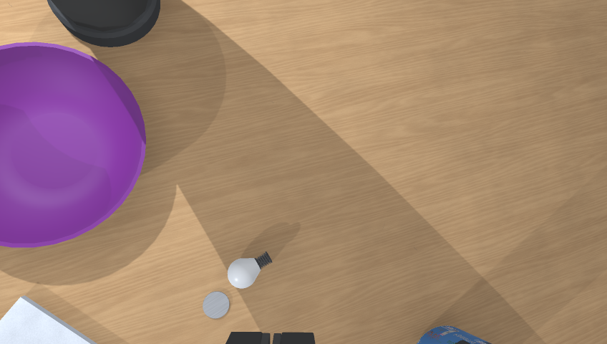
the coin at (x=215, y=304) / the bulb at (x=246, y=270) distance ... 46 mm
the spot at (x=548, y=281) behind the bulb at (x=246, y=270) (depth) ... 89 mm
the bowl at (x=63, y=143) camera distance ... 316 mm
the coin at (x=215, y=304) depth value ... 328 mm
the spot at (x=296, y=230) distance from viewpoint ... 354 mm
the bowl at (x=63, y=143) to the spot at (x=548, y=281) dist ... 495 mm
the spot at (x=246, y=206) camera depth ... 346 mm
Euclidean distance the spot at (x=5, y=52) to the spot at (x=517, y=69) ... 494 mm
